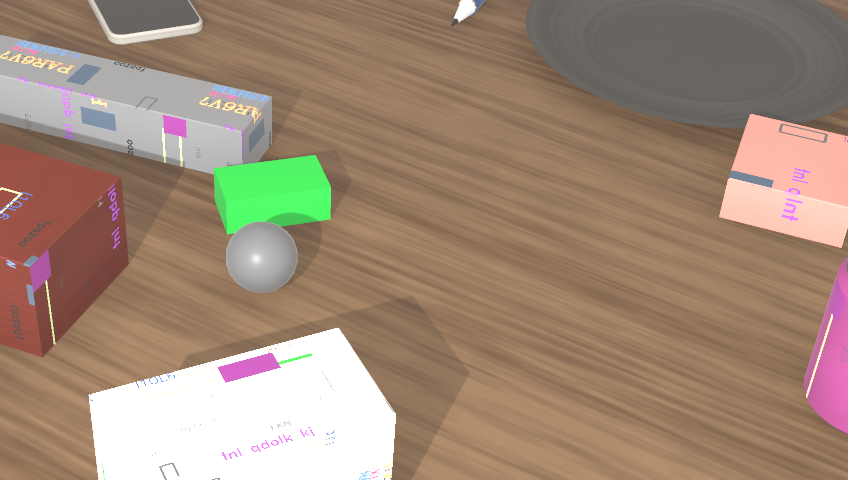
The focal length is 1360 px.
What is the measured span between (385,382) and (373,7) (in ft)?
1.376

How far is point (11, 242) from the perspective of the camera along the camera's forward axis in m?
0.685

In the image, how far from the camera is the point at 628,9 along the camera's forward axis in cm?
105.9

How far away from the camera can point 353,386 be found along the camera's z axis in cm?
60.3

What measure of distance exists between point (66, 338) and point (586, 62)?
17.19 inches

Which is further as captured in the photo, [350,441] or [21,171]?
[21,171]

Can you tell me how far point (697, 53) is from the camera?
3.311 ft

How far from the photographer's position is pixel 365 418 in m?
0.588

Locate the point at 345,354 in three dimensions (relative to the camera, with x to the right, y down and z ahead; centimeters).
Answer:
(-3.6, 5.2, 62.0)

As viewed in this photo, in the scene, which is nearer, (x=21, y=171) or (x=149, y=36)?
(x=21, y=171)

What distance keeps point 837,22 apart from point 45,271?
643 millimetres

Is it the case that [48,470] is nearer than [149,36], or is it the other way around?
[48,470]

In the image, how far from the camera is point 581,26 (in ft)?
3.358

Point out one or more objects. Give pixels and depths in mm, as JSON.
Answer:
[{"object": "box", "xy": [131, 107], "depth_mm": 840}, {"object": "block", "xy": [272, 193], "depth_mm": 798}]

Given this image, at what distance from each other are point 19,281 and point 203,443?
6.64 inches

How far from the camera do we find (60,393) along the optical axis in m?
0.688

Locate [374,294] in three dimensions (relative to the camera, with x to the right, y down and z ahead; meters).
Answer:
(-0.028, 0.031, 0.767)

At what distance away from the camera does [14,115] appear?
2.869 ft
